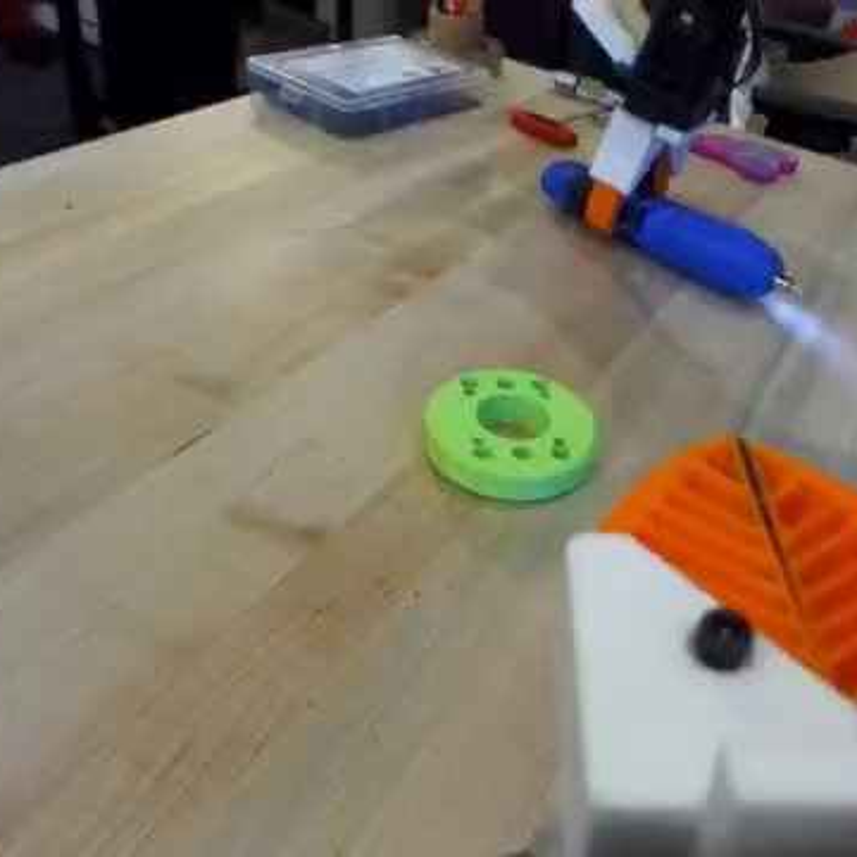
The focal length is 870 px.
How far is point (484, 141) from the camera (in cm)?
79.5
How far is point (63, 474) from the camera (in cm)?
38.8
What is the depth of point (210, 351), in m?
0.478
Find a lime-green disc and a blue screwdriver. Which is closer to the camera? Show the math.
Lime-green disc: pixel (513, 441), depth ≈ 42.2 cm
Blue screwdriver: pixel (703, 246), depth ≈ 61.2 cm
Compare the depths: 42.2 < 61.2
Closer to the camera: lime-green disc
